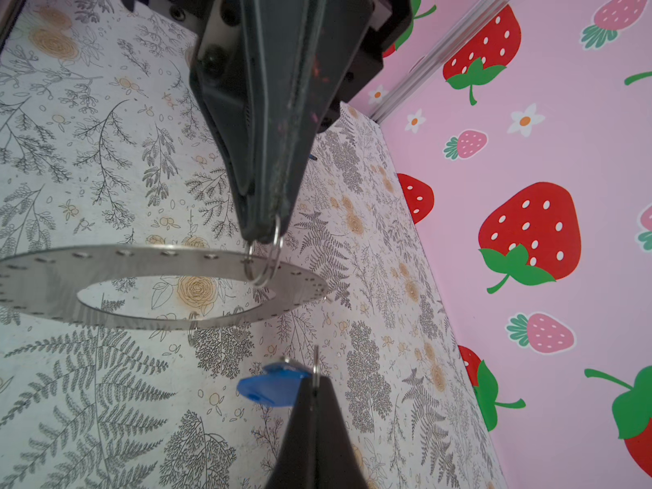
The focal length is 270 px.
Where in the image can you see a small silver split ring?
(270, 265)

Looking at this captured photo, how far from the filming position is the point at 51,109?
9.89 inches

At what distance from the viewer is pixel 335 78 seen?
0.084 meters

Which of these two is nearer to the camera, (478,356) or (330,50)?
(330,50)

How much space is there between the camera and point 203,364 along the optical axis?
9.94 inches

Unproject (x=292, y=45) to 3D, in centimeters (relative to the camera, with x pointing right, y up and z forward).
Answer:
(-1.0, 5.2, 7.5)

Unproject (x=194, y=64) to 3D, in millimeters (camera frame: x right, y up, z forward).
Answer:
(-52, 66, 104)

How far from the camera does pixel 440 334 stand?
0.554m

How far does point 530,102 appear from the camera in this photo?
0.577 meters

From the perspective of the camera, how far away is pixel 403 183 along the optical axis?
774mm

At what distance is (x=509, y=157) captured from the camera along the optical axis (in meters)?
0.593

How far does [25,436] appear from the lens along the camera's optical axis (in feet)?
0.553

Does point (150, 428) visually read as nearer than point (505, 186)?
Yes

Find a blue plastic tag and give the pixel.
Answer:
[264,387]

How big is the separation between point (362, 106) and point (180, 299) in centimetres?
75.6

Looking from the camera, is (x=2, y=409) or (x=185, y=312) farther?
(x=185, y=312)

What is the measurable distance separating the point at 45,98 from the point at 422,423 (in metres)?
0.586

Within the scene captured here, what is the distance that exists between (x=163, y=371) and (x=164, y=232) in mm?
126

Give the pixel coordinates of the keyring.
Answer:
(36, 283)

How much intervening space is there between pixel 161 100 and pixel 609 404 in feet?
2.546
